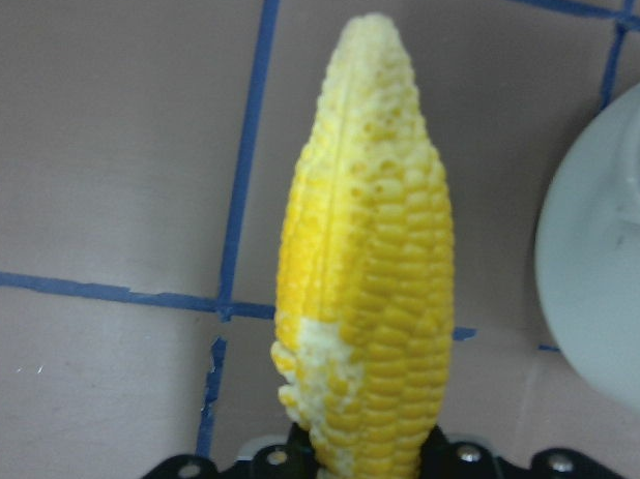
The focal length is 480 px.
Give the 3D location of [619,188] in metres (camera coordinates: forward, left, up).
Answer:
(0.245, -0.154, 0.026)

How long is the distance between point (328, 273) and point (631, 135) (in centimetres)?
21.0

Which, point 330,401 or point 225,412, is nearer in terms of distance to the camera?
point 330,401

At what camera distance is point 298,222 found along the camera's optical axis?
0.371 feet

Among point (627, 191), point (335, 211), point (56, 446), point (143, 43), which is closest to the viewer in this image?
point (335, 211)

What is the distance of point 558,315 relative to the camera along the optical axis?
1.044 ft

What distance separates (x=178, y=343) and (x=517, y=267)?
0.25 m

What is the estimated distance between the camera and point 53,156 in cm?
30.2

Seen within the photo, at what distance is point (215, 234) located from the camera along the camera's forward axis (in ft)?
1.05

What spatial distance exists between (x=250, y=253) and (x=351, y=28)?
22.6 cm

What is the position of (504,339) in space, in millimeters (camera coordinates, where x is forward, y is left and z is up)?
(357, -138, -75)

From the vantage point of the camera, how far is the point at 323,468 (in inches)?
4.75

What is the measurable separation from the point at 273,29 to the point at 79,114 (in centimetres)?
13.4

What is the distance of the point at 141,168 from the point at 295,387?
0.770 ft

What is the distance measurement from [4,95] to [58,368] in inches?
7.02

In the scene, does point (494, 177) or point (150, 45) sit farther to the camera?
point (494, 177)

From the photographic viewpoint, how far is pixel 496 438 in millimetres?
367

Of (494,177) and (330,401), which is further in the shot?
(494,177)

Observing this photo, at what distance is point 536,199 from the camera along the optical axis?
0.34 metres

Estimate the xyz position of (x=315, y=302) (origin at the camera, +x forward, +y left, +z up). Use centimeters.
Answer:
(11.0, 0.1, -1.5)

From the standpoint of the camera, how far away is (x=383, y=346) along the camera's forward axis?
0.11 meters

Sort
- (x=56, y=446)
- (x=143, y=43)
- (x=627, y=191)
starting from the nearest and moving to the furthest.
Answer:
(x=627, y=191) → (x=143, y=43) → (x=56, y=446)

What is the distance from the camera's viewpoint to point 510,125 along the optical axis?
0.34m
